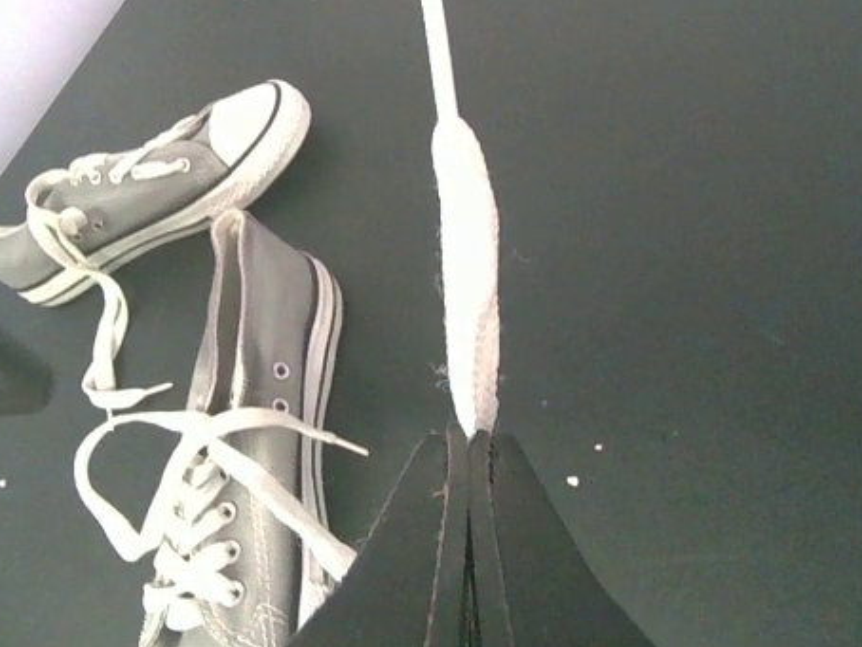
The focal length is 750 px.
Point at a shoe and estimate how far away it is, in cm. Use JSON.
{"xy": [234, 589], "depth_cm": 29.6}
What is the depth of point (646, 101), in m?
0.393
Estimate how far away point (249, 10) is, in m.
0.628
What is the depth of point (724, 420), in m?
0.293
